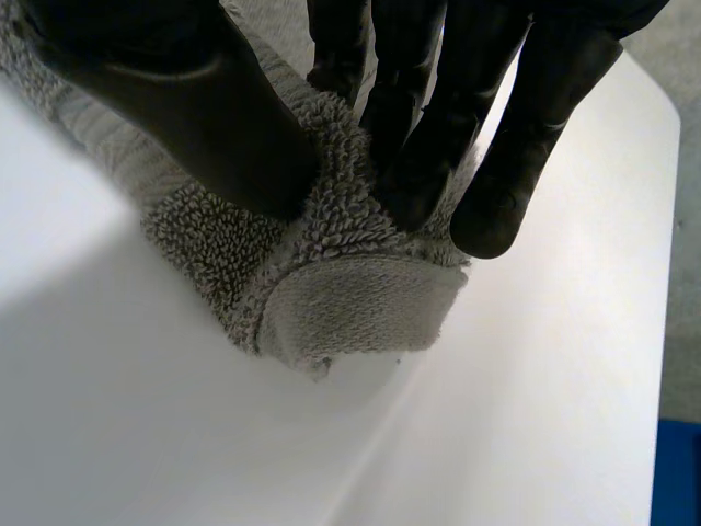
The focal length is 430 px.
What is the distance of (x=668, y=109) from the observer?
0.493 m

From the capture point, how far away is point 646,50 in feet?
1.658

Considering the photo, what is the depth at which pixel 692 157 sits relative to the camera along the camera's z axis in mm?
539

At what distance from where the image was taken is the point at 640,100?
1.510 feet
